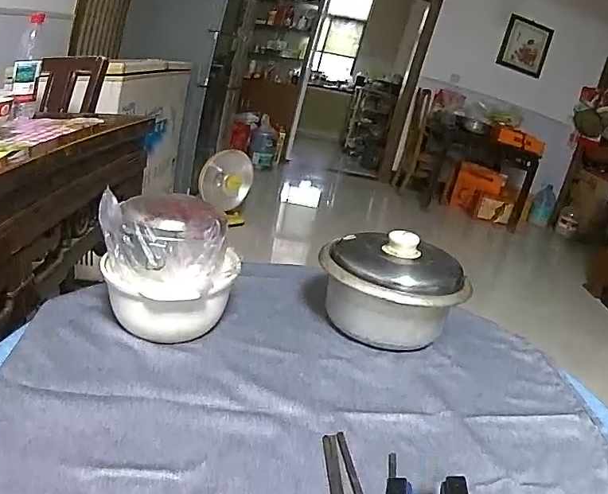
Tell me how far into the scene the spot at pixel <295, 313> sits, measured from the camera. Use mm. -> 711
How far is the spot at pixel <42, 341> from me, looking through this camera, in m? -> 0.544
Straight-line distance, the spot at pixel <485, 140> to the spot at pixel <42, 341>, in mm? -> 4050
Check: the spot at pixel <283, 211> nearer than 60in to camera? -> no
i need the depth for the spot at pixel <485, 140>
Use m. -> 3.988
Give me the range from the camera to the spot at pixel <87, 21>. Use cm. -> 232.3
